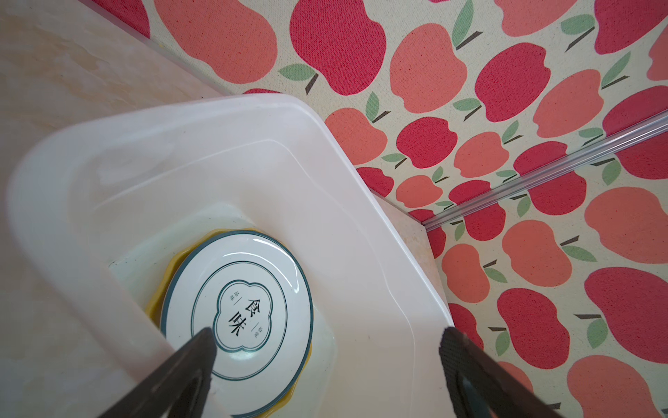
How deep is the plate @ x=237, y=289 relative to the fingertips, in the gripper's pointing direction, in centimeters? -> 13.8 cm
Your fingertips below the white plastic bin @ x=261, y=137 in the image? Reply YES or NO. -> YES
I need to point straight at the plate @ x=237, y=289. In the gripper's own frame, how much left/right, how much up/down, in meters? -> Left 0.106 m / down 0.116 m
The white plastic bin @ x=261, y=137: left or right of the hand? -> Left
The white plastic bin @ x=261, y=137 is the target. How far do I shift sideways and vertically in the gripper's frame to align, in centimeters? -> Left 6.9 cm / up 3.8 cm
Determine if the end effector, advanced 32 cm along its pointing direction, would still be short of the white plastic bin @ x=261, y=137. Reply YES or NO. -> NO
